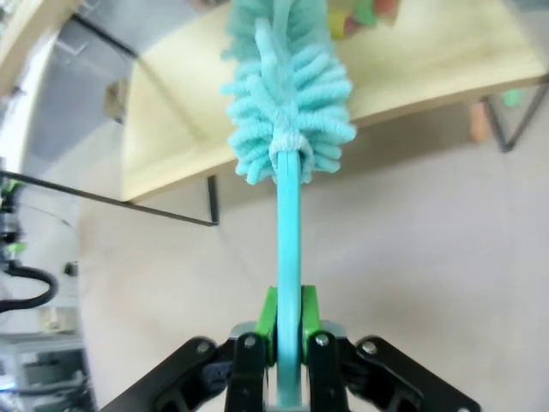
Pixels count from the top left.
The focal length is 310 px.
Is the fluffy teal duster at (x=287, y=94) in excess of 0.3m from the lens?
no

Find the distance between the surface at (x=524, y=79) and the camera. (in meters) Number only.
0.149

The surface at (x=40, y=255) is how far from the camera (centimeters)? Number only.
226.4

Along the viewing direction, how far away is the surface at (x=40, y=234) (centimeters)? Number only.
229.7

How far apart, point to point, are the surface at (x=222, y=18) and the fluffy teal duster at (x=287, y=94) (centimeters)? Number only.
22.2

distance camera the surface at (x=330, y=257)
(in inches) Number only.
14.1

